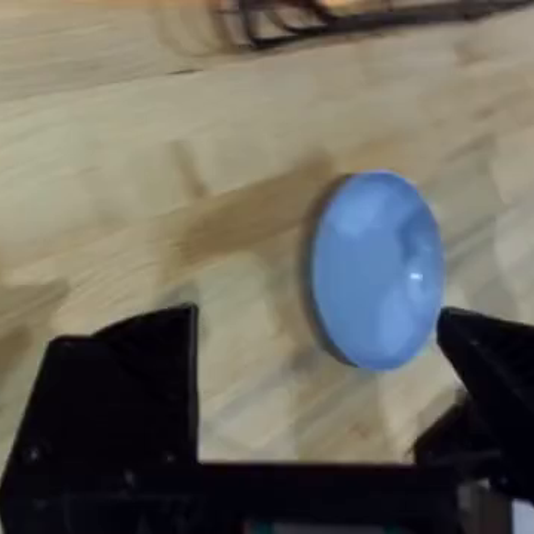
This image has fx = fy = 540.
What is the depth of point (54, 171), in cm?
33.1
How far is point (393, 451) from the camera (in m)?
0.520
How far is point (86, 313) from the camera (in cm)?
34.3
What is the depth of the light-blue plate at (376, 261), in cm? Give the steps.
Real span ~ 17.7 cm
Edge pixels: (376, 171), (376, 370)
Apparent span = 370 - 171 = 199 px
Depth = focal length * real span / apparent span = 540 * 17.7 / 199 = 48.0 cm
